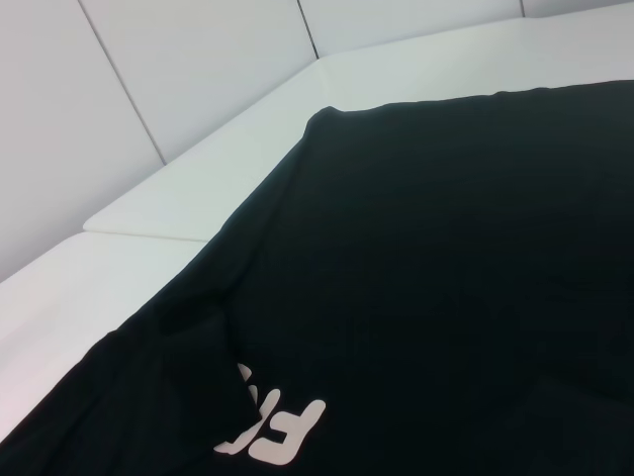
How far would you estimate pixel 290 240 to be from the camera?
567 mm

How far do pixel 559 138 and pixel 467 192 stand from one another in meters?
0.102

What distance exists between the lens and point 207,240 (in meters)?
0.640

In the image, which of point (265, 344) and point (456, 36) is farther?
point (456, 36)

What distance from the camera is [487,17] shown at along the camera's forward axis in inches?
36.55

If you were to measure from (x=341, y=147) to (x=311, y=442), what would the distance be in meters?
0.439

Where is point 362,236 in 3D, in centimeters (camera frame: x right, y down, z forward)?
(3.9, -0.1, 52.4)

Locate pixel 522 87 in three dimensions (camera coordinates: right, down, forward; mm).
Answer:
(228, -167, 684)

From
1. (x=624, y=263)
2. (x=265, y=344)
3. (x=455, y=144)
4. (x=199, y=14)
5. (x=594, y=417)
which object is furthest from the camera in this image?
(x=199, y=14)

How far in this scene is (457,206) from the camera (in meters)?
0.509

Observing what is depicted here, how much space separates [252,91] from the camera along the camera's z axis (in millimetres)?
1052

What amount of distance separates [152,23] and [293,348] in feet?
2.190

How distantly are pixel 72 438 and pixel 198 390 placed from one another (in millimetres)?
96

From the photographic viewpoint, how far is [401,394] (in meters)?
0.349

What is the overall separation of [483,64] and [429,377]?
558 millimetres

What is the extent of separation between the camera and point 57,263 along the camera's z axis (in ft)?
2.433

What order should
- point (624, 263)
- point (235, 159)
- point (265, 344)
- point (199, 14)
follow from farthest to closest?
point (199, 14), point (235, 159), point (265, 344), point (624, 263)

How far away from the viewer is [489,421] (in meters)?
0.311

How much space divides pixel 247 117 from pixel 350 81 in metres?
0.176

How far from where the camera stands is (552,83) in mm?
661

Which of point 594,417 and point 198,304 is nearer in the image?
point 594,417

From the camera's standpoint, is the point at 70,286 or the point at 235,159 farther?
the point at 235,159

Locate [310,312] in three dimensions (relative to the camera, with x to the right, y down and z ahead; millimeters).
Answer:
(-4, 56, 453)
